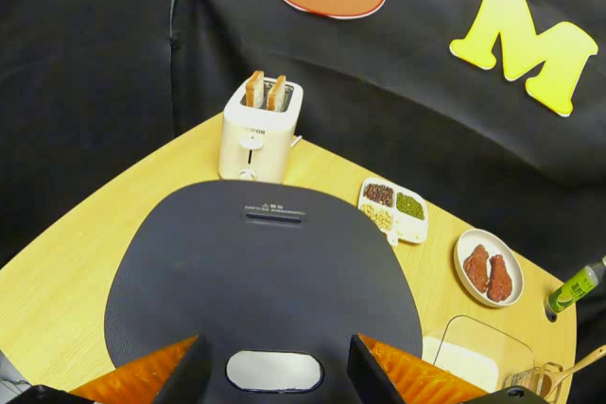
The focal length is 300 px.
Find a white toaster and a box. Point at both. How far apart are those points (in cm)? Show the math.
White toaster: pixel (259, 129), depth ≈ 45.3 cm
Box: pixel (476, 343), depth ≈ 37.1 cm
Offset in the image plane ≈ 51.2 cm
Depth offset = 45.3 − 37.1 = 8.2 cm
Straight-line distance = √(offset in the image plane² + depth offset²) = √(51.2² + 8.2²) = 51.9 cm
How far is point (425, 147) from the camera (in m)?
0.710
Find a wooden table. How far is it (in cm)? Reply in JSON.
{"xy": [66, 291], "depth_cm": 33.8}
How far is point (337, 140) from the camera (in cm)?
80.1
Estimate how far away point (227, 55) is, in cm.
74.0
